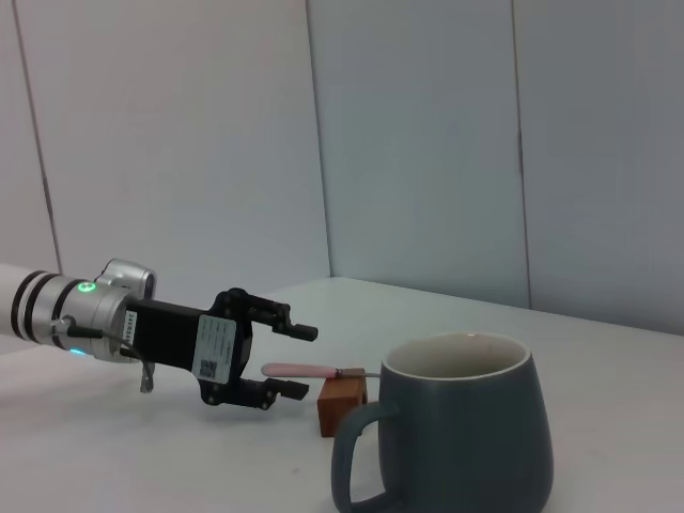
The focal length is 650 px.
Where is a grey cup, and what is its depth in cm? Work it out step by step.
Position in the image: (460, 412)
Edges: (342, 423), (547, 423)
Span in the image = 547 − 342 = 205 px
Real span ≈ 10.6 cm
Depth = focal length × real span ÷ span in the image = 650 × 10.6 ÷ 205 = 33.6 cm
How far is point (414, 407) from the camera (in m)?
0.320
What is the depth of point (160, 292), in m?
0.911
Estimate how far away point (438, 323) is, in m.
0.748
